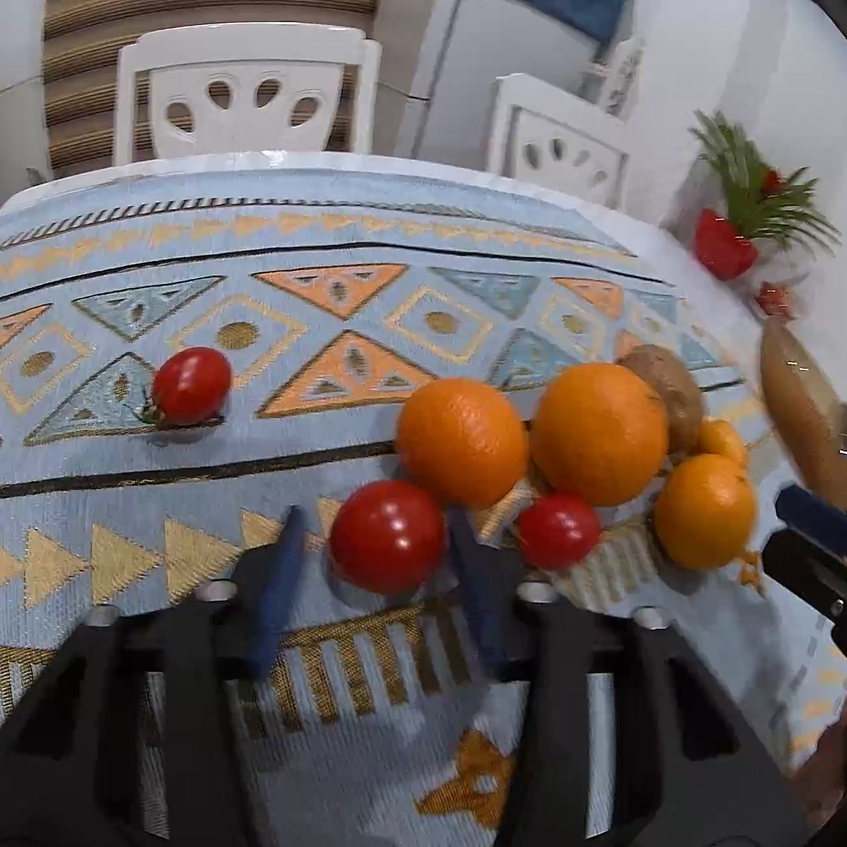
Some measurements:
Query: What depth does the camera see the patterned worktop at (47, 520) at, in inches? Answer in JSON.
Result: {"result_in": 4}
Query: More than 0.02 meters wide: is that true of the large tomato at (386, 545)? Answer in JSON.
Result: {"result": true}
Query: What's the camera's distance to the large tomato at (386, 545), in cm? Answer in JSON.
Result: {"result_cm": 10}
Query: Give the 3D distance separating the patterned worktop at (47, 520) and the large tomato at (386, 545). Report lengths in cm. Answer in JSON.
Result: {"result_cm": 12}
